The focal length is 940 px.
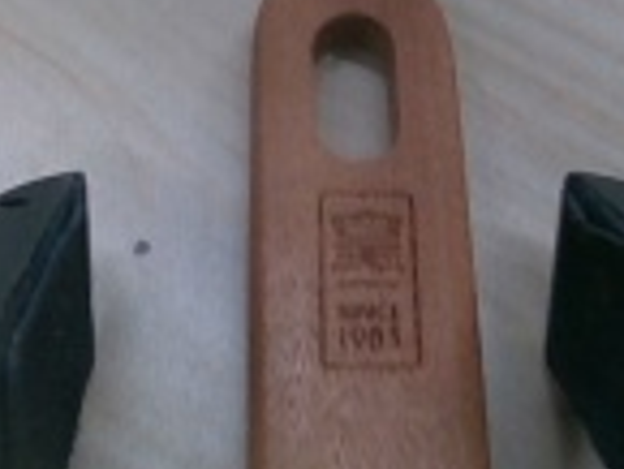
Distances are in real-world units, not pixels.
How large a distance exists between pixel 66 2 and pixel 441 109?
0.172ft

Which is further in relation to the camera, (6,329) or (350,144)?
(350,144)

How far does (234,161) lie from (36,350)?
50 mm

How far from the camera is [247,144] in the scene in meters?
0.118

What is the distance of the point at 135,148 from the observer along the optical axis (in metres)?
0.117

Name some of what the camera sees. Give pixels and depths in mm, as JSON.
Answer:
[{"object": "wooden handle", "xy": [363, 363], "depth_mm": 102}]

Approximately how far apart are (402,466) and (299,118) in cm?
4.2

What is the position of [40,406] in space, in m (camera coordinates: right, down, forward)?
(-0.021, 0.013, 0.073)

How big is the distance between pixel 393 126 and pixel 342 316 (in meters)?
0.025

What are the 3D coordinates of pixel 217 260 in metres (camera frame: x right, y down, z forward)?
(-0.012, 0.003, 0.113)

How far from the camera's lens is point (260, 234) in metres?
0.107

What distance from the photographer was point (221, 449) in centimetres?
10.5

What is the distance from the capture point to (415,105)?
11.3 cm

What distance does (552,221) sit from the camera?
117 mm

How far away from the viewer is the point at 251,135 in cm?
11.8

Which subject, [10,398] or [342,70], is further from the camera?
[342,70]

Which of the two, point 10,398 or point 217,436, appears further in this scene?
point 217,436

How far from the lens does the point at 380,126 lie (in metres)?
0.120
